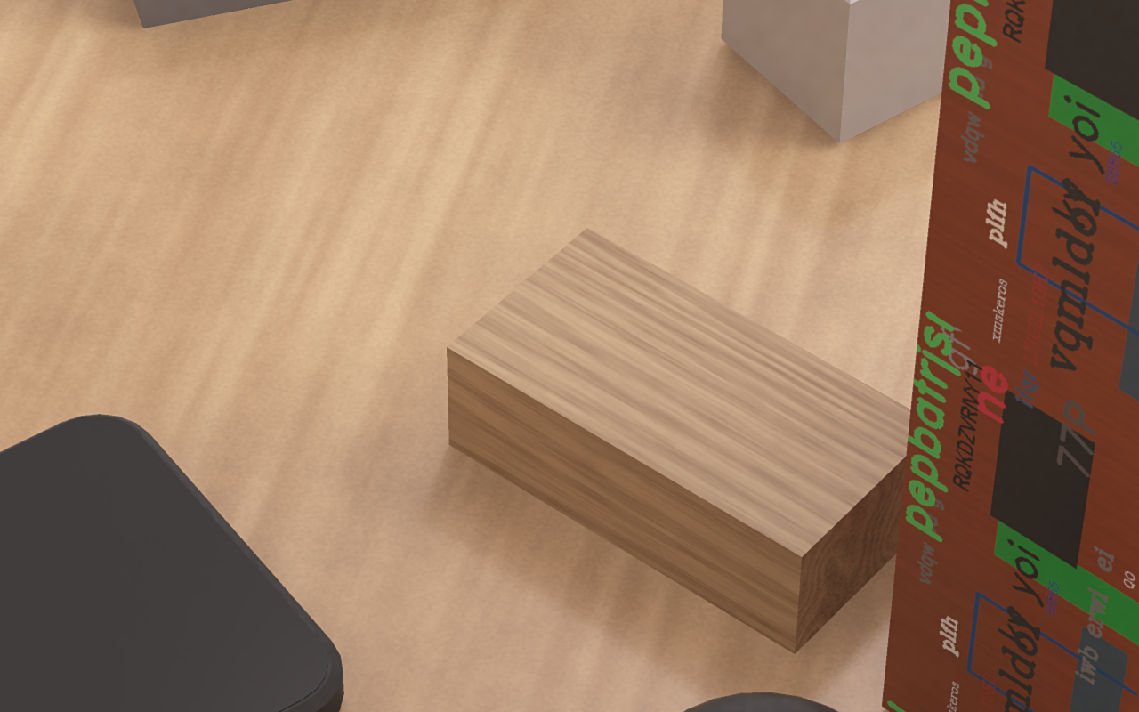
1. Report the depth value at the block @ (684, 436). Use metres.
0.576
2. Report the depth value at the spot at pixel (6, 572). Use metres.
0.574
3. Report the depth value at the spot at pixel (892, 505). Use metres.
0.578
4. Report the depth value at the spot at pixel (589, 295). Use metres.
0.597
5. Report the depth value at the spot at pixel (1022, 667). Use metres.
0.537
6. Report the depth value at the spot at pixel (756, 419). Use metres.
0.578
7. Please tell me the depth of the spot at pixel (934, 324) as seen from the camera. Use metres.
0.508
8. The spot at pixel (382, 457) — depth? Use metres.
0.602
